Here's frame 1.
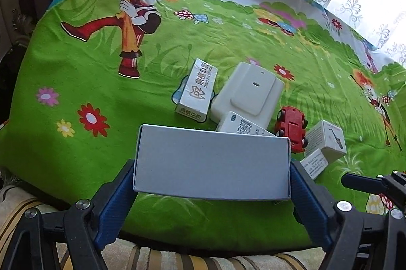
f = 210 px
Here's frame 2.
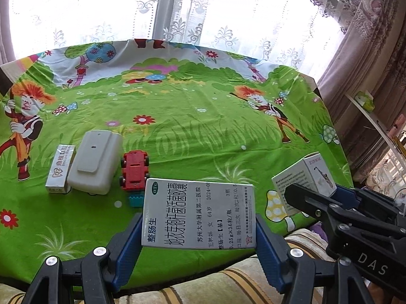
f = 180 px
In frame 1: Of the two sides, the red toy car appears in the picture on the right.
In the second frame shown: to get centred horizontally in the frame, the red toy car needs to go right.
